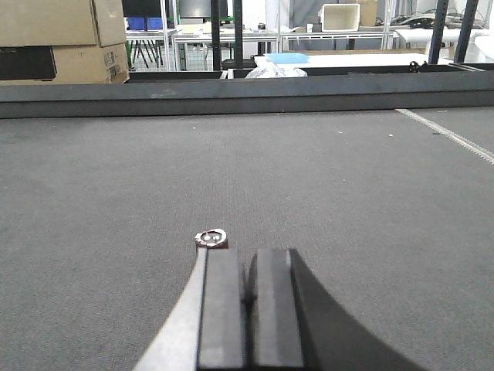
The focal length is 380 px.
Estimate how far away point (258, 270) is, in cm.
9.8
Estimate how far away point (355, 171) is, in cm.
61.8
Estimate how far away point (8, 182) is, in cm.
60.3
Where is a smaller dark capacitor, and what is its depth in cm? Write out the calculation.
Location: (210, 239)
Opposite edges: (194, 238), (227, 238)
Apparent span = 227 - 194 = 33 px
Actual span: about 3.5 cm
Distance from the camera = focal length * actual span / apparent span = 380 * 3.5 / 33 = 40.3 cm
